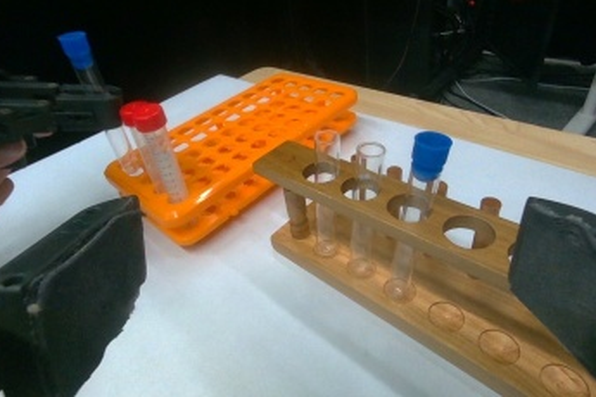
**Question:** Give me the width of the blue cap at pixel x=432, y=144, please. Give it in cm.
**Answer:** Somewhere near 1.4 cm.

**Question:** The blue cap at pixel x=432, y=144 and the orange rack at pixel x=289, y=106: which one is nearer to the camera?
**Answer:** The blue cap.

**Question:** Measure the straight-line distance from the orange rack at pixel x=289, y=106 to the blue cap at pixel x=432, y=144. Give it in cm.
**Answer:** 24.7 cm or so.

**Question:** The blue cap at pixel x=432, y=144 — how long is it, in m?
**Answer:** 0.023 m or so.

